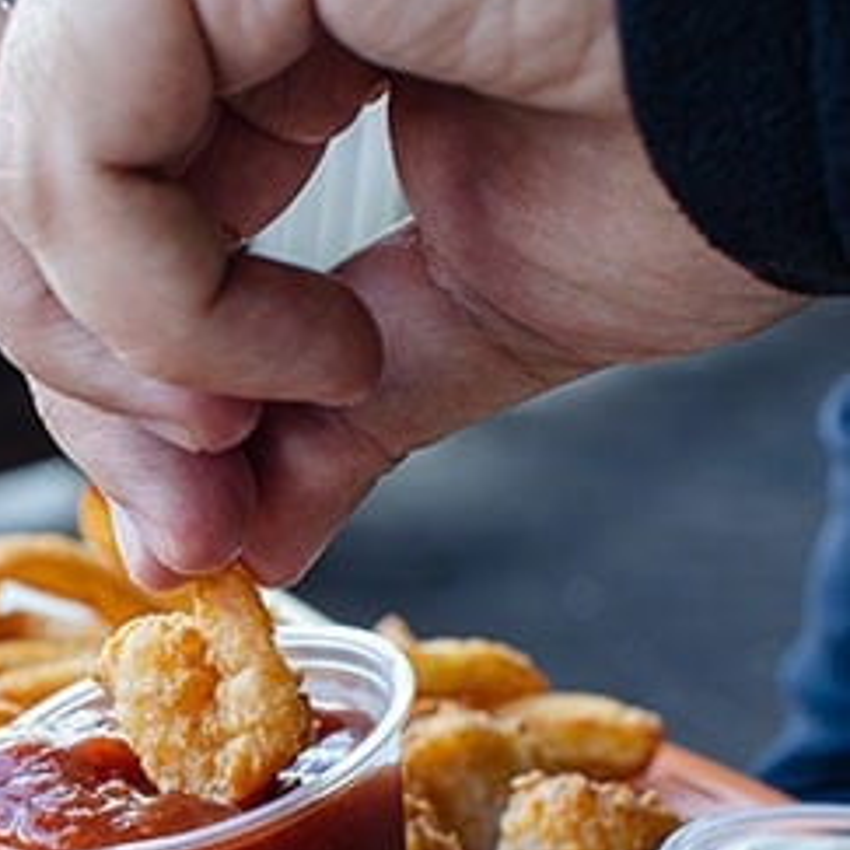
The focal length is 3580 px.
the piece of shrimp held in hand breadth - 0.026 metres
